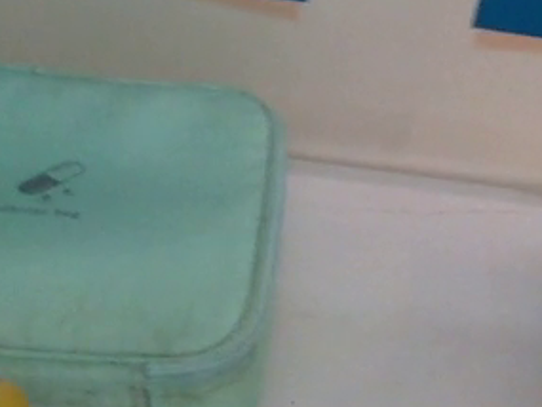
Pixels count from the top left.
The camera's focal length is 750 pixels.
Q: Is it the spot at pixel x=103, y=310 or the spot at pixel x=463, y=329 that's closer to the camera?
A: The spot at pixel x=103, y=310.
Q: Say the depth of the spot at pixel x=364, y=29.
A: 552 mm.
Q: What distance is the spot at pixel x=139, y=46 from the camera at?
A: 591 mm.
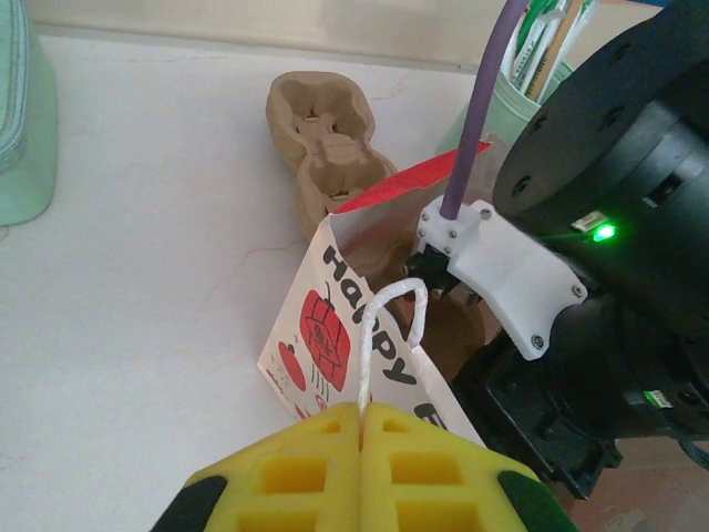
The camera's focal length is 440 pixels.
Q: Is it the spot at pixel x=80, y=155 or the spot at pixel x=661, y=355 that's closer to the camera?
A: The spot at pixel x=661, y=355.
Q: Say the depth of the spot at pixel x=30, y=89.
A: 373 mm.
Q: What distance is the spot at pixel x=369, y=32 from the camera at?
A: 630 mm.
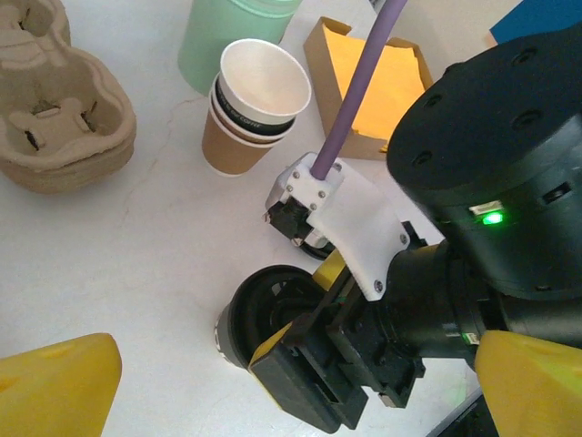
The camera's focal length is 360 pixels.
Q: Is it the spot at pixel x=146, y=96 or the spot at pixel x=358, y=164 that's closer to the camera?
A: The spot at pixel x=146, y=96.
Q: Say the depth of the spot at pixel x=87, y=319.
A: 308 mm.
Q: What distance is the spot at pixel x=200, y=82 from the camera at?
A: 435 mm.
